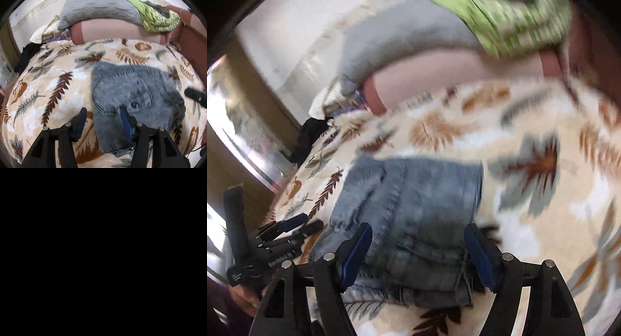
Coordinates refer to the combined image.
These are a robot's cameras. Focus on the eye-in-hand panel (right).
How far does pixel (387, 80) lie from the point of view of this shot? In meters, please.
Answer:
0.556 m
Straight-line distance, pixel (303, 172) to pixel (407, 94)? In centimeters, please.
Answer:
45.4 cm
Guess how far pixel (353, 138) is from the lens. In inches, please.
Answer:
17.0 in
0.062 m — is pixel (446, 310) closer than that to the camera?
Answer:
No
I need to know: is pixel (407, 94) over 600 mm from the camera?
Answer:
No
